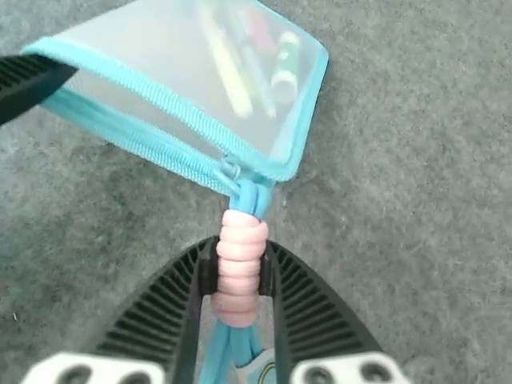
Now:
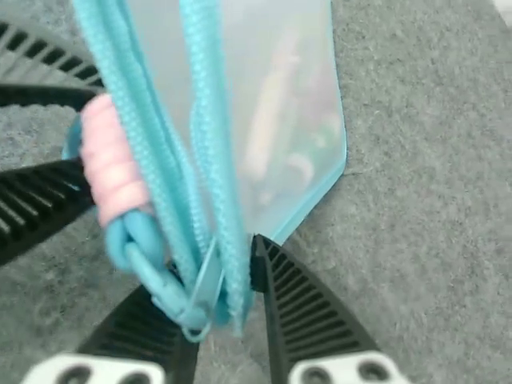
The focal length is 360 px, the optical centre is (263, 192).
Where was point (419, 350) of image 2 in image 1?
[414, 235]
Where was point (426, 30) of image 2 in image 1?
out of view
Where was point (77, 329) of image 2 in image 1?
[142, 274]
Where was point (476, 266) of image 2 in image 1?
[451, 157]
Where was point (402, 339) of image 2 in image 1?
[396, 230]
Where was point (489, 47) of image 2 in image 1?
out of view
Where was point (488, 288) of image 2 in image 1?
[467, 172]
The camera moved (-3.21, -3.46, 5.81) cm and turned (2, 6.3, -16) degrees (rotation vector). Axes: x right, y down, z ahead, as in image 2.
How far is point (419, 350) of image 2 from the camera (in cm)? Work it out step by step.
Match in image 1: (414, 235)
Lens distortion: small
Corrected for the turn = (414, 235) rotated by (-2, -6.3, 16) degrees = (352, 279)
Parallax in y = 279 − 350 = -71 px
Pixels from centre = 279 − 192 = 87 px
Depth = (focal length × move down − pixels from centre × move ahead) ÷ parallax = (360 × (-3.46) − 87 × 5.81) ÷ (-71) = (-1245.6 − 505.47) ÷ (-71) = -1751.07 ÷ (-71) = 24.7 cm
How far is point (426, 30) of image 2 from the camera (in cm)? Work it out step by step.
Match in image 1: out of view, so can't triangulate
Estimated depth ≈ 30.0 cm
